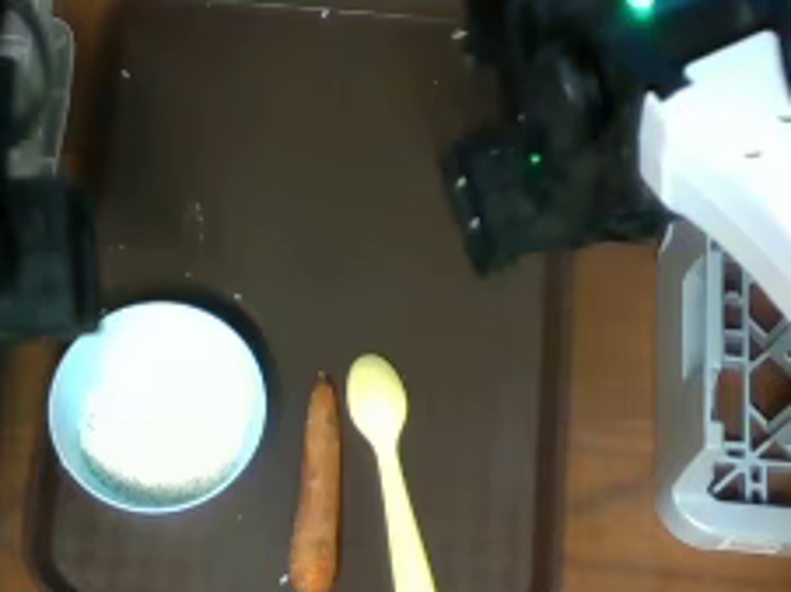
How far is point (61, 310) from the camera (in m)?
0.66
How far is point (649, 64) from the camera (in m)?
0.56
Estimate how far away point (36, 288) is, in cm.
66.7
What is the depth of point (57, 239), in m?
0.67
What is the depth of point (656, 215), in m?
0.74
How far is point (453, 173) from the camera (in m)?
0.77
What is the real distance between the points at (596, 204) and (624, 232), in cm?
5.1
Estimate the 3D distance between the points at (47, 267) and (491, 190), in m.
0.21
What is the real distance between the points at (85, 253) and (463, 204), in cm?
19.0
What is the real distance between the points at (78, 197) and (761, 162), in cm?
30.0
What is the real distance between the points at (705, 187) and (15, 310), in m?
0.28
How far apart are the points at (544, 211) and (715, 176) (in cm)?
20.0
